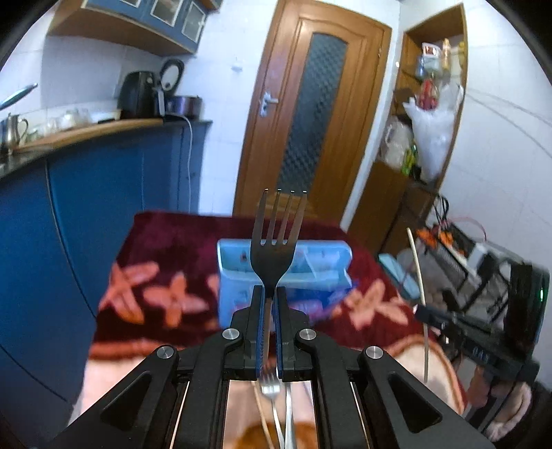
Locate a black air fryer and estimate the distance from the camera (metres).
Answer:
(138,95), 0.731 metres

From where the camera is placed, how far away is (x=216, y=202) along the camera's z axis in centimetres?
166.0

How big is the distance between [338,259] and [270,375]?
0.20m

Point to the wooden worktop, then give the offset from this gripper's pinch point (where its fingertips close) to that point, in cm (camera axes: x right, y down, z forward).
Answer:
[104, 130], offset (-51.6, -36.3, 31.1)

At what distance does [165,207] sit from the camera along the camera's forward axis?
3.548 feet

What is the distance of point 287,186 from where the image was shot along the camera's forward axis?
1547mm

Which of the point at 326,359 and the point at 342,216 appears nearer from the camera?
the point at 326,359

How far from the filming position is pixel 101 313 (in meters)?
0.24

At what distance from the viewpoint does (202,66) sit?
110.5cm

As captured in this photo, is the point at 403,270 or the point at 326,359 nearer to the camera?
the point at 326,359

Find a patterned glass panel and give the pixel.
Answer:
[314,114]

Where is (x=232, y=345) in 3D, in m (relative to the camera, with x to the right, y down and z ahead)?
(-0.014, 0.040, 0.070)

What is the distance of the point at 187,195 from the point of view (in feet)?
4.50

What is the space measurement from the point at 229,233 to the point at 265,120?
1.13m

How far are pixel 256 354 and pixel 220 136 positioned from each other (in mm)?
1568

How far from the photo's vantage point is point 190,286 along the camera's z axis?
1.057 feet

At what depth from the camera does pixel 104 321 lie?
22.0 centimetres

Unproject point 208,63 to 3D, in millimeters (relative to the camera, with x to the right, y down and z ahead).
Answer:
(-450, -1230, 1094)

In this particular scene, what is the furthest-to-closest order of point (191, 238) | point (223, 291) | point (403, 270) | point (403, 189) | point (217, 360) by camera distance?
point (403, 189) > point (403, 270) > point (191, 238) > point (223, 291) > point (217, 360)

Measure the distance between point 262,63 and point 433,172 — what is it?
1231 millimetres
